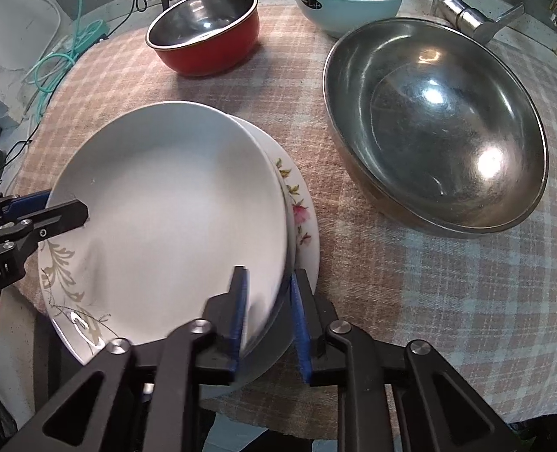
**Straight-line distance, the large steel bowl near 435,127 to the white plate near 177,220? Give it in mm. Format: JSON**
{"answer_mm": 174}

**Quick one: depth of the white plate near 177,220? Give it in mm. Format: JSON**
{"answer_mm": 162}

**Estimate the distance between the camera and the large steel bowl near 435,127. Give it in mm. Format: JSON**
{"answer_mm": 138}

**Checking: how far is the spot at pixel 160,49 from the spot at pixel 321,334? Give it in mm. Format: JSON**
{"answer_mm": 230}

**Is the spot at pixel 381,258 or the spot at pixel 65,119 the nearer one? Format: JSON**
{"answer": "spot at pixel 381,258"}

**How much distance lies between the spot at pixel 65,119 and the spot at pixel 253,391, point to point? Give it in mm. Format: JSON**
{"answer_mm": 384}

